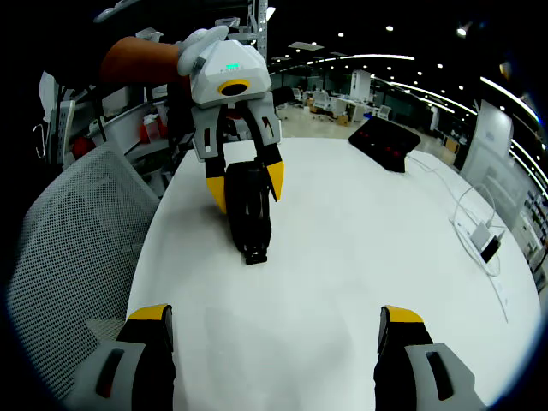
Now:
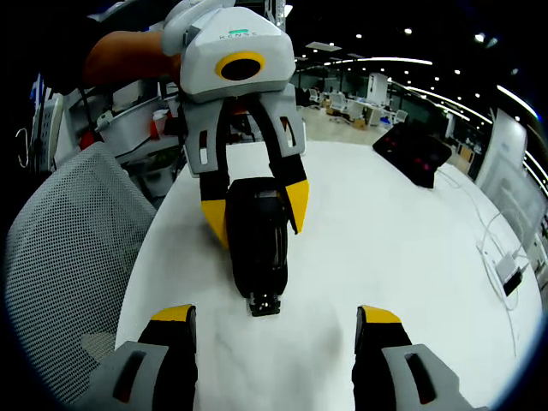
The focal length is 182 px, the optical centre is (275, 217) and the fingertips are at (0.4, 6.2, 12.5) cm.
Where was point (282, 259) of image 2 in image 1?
[265, 215]
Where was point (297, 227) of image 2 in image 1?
[276, 196]
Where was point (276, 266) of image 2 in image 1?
[262, 219]
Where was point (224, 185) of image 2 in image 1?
[222, 167]
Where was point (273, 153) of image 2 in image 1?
[258, 144]
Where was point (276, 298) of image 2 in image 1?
[263, 248]
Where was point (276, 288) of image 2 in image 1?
[263, 239]
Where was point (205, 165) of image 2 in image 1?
[209, 153]
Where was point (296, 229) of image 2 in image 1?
[276, 198]
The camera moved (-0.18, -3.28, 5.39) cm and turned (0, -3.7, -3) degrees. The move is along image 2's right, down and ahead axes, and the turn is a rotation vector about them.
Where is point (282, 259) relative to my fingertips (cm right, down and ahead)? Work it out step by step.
Same point in image 1: (265, 215)
Lens distortion: small
Corrected for the turn = (265, 215) rotated by (0, 3.7, 3) degrees = (277, 215)
Disparity in y = 215 - 259 = -44 px
Pixels from centre = 215 - 217 = -2 px
Depth = (focal length · move down - pixels from centre · move ahead) / disparity = (182 · (-3.28) - (-2) · 5.39) / (-44) = (-596.96 - (-10.78)) / (-44) = -586.18 / (-44) = 13.3 cm
Right of the camera = (x - centre x) · depth / focal length = (282 - 275) · 13.3 / 182 = 0.5 cm
Down from the camera = (y - centre y) · depth / focal length = (259 - 217) · 13.3 / 182 = 3.1 cm
From the fingertips = (right, down, depth) - fingertips = (0.5, 3.1, 13.3) - (0.4, 6.2, 12.5) = (0.1, -3.1, 0.8) cm
Between the fingers? no
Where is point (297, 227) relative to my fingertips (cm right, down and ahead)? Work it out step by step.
Same point in image 1: (276, 196)
Lens distortion: small
Corrected for the turn = (276, 196) rotated by (0, 3.7, 3) degrees = (289, 196)
Disparity in y = 196 - 227 = -31 px
Pixels from centre = 196 - 217 = -21 px
Depth = (focal length · move down - pixels from centre · move ahead) / disparity = (182 · (-3.28) - (-21) · 5.39) / (-31) = (-596.96 - (-113.19)) / (-31) = -483.77 / (-31) = 15.6 cm
Right of the camera = (x - centre x) · depth / focal length = (297 - 275) · 15.6 / 182 = 1.9 cm
Down from the camera = (y - centre y) · depth / focal length = (227 - 217) · 15.6 / 182 = 0.9 cm
From the fingertips = (right, down, depth) - fingertips = (1.9, 0.9, 15.6) - (0.4, 6.2, 12.5) = (1.5, -5.3, 3.1) cm
Between the fingers? no
